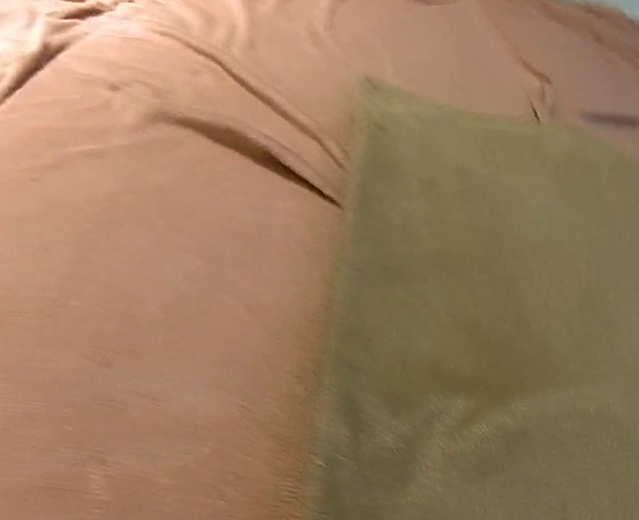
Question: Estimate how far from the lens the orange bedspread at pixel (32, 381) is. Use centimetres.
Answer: 16.5 centimetres

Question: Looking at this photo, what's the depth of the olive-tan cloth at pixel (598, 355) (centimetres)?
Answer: 21.4 centimetres

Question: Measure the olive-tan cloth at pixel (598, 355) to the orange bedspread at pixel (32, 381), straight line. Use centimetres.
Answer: 23.1 centimetres

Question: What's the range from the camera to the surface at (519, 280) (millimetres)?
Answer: 239 millimetres

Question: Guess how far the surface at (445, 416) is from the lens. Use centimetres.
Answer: 17.9 centimetres

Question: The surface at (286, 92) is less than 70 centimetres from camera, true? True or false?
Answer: true

